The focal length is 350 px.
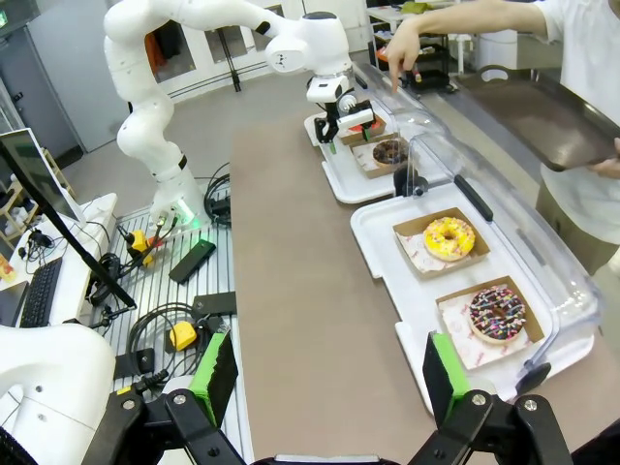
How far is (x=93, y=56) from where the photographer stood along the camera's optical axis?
3120 millimetres

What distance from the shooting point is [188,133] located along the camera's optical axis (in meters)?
3.232

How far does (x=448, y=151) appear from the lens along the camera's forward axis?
1.762 feet

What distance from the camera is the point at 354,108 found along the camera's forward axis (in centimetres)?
71.1

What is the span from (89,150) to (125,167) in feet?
4.267

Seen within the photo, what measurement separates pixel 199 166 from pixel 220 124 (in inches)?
28.20

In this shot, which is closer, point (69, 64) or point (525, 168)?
point (525, 168)

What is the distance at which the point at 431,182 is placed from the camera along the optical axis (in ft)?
2.434

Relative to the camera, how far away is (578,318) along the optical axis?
1.057 feet

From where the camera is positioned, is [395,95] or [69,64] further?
[69,64]

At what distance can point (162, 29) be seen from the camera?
130.64 inches

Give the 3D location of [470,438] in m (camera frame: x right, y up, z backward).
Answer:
(0.041, -0.051, -0.074)

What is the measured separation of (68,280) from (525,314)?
1192mm

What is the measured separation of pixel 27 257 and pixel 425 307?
1.391 metres

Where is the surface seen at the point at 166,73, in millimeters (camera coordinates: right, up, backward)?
(-1782, 2063, -3734)

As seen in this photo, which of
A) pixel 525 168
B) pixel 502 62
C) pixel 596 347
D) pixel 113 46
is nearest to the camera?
pixel 596 347

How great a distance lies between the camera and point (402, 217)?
2.289ft

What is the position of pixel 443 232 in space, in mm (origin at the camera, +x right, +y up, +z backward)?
(246, 16, -622)

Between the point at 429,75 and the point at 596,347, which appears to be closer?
the point at 596,347

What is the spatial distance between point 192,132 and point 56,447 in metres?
3.345

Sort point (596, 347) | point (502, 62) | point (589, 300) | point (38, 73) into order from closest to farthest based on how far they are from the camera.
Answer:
point (589, 300), point (596, 347), point (502, 62), point (38, 73)

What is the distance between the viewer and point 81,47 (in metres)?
3.002

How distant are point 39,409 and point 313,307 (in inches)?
18.16
